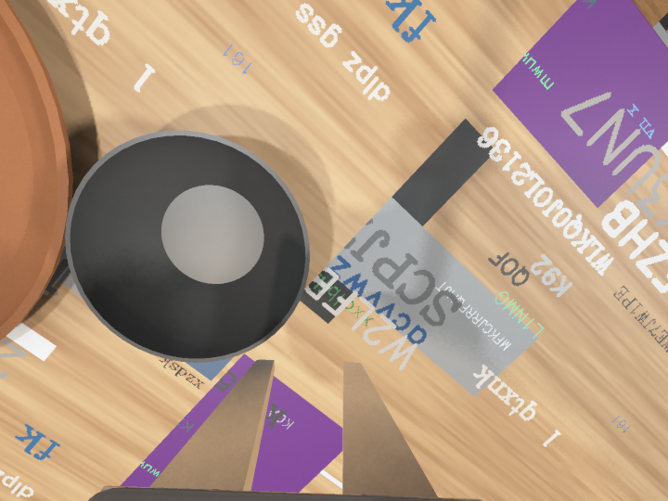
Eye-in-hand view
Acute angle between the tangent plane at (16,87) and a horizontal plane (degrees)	17
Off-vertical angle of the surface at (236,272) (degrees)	90
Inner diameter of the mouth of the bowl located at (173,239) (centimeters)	10.3
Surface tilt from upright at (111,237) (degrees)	31
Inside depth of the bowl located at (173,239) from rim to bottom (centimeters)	4.1
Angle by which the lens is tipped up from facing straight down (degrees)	14
